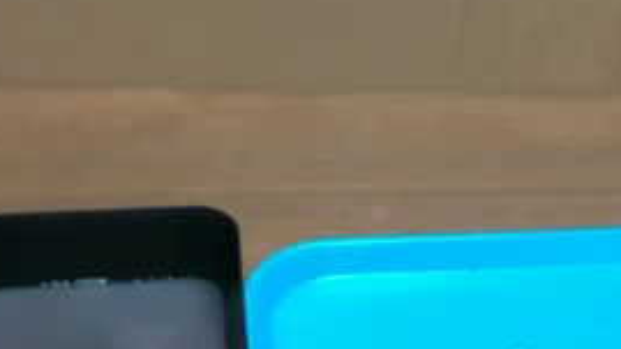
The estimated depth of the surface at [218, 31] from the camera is 59.9 cm.
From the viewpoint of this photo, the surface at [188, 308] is 37.2 cm away.
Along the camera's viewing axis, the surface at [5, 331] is 35.7 cm out.
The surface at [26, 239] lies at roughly 37.4 cm from the camera.
